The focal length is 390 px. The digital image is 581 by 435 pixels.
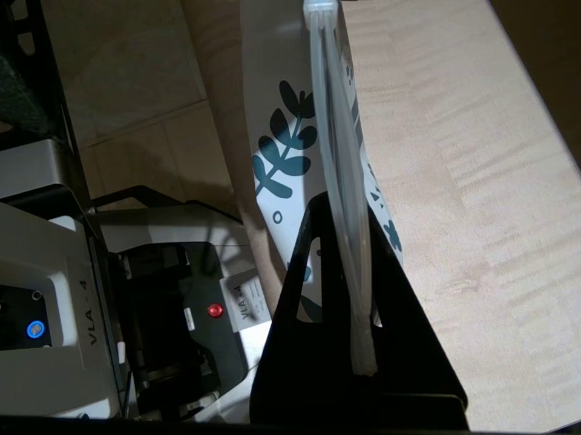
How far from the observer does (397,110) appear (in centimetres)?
25.3

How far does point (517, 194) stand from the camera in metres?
0.235

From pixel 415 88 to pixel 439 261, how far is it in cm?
11.6

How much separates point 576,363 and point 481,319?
0.182ft

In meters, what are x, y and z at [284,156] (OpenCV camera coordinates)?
(-0.002, -0.021, 0.131)

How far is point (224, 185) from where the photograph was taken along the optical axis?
1032 millimetres

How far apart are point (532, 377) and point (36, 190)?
0.438 m

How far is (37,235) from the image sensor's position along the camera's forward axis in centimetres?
31.9

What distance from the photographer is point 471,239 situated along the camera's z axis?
0.230 meters

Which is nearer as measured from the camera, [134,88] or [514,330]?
[514,330]

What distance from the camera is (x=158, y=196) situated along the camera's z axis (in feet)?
2.651

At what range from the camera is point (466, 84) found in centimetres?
25.6

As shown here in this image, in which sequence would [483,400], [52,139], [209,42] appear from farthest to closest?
[52,139] → [209,42] → [483,400]

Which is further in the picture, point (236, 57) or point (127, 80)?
point (127, 80)

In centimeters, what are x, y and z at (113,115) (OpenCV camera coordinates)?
(-49.0, -28.4, 110.2)

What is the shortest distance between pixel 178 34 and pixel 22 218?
1.004m

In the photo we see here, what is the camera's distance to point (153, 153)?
106.3cm

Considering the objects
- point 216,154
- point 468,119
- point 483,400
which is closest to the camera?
point 483,400

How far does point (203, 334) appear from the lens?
713mm

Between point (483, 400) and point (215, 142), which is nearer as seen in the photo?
point (483, 400)

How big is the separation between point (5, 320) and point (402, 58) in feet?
1.385

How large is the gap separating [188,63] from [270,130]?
1.108m

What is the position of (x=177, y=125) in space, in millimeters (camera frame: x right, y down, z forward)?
(-307, -252, 1076)
